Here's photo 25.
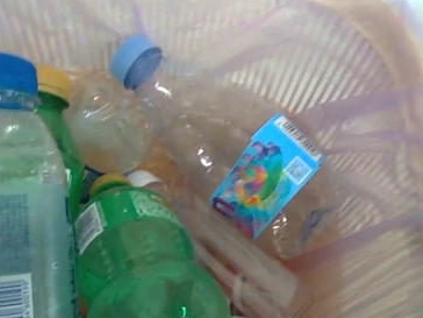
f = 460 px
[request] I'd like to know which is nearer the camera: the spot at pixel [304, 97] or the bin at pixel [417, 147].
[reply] bin at pixel [417, 147]
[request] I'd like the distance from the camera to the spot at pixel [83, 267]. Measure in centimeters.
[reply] 21.6
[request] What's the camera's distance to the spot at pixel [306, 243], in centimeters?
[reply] 26.7
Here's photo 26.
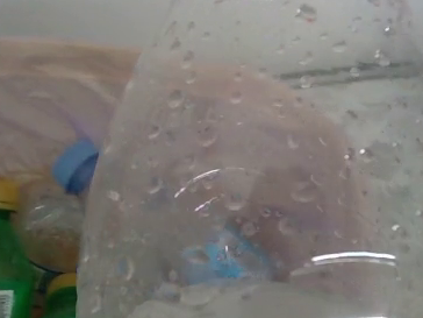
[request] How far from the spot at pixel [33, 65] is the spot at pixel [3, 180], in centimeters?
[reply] 9.1
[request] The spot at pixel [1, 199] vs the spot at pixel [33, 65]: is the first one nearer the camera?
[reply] No
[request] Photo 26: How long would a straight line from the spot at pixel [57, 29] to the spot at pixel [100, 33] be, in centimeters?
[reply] 4.5
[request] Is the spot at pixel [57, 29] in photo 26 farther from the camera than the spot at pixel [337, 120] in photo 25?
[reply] Yes
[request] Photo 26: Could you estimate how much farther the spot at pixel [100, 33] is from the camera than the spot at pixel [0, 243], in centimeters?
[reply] 24.8
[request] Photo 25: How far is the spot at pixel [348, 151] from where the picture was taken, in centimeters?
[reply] 26.5
